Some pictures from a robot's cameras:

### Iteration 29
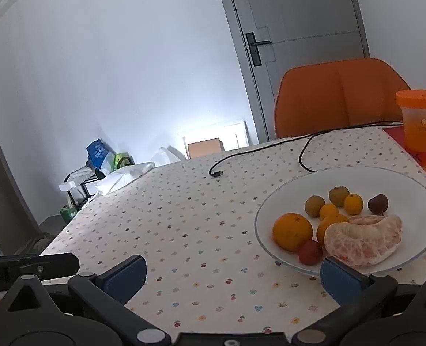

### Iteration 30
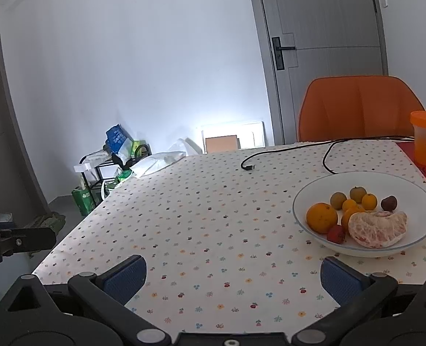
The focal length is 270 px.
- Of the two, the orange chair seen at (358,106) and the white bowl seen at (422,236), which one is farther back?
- The orange chair.
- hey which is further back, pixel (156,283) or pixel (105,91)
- Pixel (105,91).
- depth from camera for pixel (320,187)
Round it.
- 41 centimeters.
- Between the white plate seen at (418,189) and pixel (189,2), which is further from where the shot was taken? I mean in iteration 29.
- Pixel (189,2).
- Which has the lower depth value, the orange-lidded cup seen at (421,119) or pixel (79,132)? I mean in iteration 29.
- The orange-lidded cup seen at (421,119).
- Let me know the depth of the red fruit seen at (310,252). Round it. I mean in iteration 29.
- 25 centimeters.
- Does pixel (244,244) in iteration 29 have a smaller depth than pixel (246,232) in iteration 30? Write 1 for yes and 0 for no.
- 1
